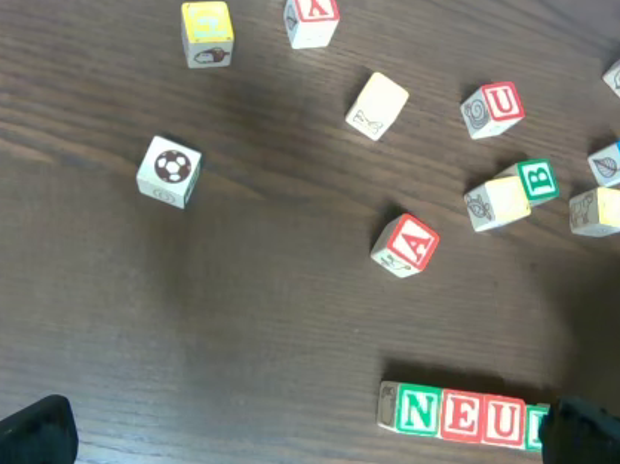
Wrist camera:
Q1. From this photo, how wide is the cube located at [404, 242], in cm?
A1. Approximately 3.6 centimetres.

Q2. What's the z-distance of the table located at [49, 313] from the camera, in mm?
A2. Depth: 285 millimetres.

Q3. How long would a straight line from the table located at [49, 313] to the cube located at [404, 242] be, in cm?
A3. I'd say 22.3 centimetres.

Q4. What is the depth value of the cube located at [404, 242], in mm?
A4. Estimated at 316 millimetres.

